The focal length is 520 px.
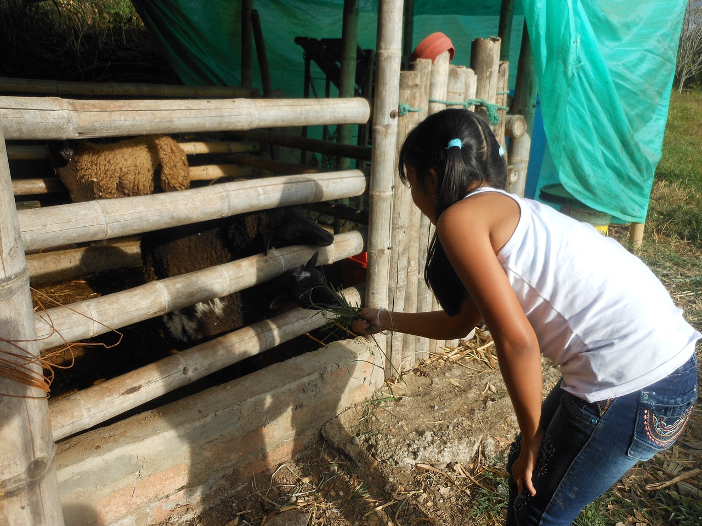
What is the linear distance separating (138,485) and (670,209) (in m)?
7.75

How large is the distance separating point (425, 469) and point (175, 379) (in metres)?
1.45

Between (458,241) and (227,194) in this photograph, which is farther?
(227,194)

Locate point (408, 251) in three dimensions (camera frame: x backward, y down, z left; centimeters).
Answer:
(-354, -8, -39)

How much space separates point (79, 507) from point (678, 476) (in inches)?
120

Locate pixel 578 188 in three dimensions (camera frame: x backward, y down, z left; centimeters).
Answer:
(-435, -63, -191)

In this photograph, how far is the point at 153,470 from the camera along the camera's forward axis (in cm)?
239

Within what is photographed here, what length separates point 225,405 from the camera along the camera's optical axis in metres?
2.63

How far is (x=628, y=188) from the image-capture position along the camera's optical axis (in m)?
4.69

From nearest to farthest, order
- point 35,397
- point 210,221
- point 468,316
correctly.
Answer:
point 35,397, point 468,316, point 210,221

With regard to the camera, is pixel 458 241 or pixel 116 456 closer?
pixel 458 241

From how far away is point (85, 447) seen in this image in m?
2.25

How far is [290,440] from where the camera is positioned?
9.86 ft

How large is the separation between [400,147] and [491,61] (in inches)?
42.8

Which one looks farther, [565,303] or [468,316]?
[468,316]

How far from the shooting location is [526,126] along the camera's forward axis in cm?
421

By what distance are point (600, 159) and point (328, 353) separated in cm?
289

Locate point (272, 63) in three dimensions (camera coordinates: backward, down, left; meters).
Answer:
(-7.19, -2.77, 1.08)

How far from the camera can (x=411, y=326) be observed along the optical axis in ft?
7.57

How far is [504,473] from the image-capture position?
9.53 ft

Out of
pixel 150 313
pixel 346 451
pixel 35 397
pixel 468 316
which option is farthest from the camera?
pixel 346 451

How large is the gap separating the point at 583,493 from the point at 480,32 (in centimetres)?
694

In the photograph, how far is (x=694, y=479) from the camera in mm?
2887
